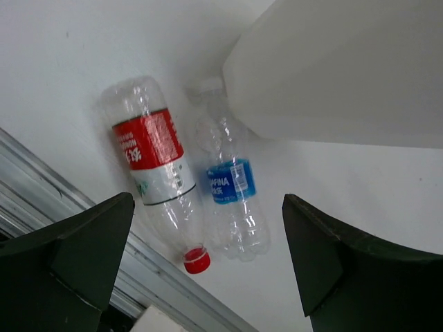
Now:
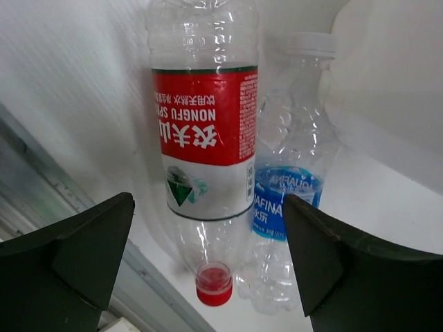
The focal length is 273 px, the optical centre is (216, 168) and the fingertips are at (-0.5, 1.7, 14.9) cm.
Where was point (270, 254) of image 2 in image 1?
[234, 214]
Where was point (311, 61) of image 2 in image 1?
[211, 94]
